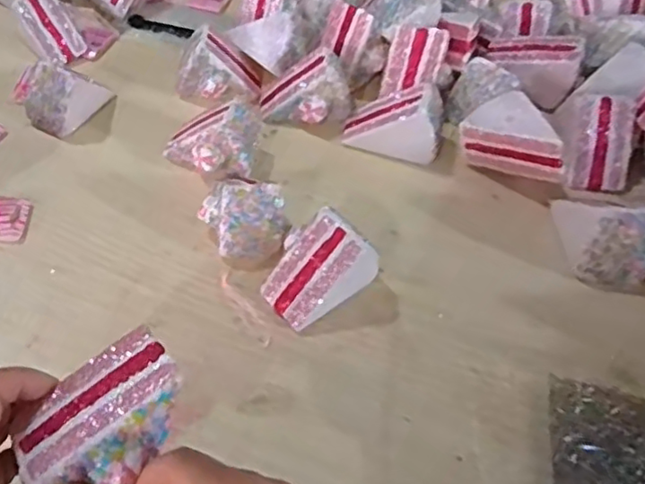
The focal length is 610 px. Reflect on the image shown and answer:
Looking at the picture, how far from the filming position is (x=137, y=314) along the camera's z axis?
1.611ft

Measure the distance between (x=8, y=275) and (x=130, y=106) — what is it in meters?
0.246

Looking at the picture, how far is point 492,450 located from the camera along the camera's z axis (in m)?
0.483

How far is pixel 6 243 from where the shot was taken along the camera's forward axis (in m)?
0.509

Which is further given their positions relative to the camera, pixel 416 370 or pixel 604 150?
pixel 604 150

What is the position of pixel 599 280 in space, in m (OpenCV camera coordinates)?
(0.224, 0.030, 0.590)

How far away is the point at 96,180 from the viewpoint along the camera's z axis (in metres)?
0.570

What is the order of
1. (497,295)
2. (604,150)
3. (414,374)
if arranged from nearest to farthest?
1. (414,374)
2. (497,295)
3. (604,150)

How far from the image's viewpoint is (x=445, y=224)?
605 mm

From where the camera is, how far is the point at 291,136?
2.121 ft

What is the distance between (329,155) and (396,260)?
0.435 ft

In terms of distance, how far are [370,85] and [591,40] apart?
0.250 meters

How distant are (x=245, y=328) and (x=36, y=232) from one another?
0.693 feet

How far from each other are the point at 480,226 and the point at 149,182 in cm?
31.2

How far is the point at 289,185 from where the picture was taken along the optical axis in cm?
60.7

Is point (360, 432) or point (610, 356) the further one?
point (610, 356)

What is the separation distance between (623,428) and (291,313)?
0.788ft

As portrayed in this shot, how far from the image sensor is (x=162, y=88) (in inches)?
26.67

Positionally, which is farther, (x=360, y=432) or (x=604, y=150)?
(x=604, y=150)

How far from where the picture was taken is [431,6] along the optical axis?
0.679 m

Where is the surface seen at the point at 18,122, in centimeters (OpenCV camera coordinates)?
(-32.3, -12.6, 59.7)

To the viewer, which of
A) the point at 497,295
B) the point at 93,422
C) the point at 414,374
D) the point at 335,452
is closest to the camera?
the point at 93,422

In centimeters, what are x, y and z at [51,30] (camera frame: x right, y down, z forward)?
(-31.1, -24.6, 64.7)
